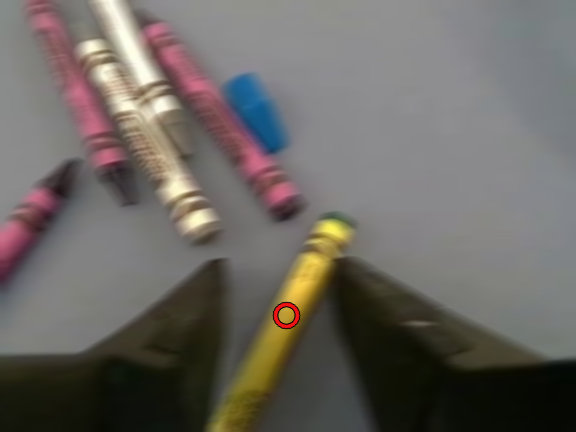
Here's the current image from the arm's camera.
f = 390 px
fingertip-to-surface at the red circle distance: 10 mm.
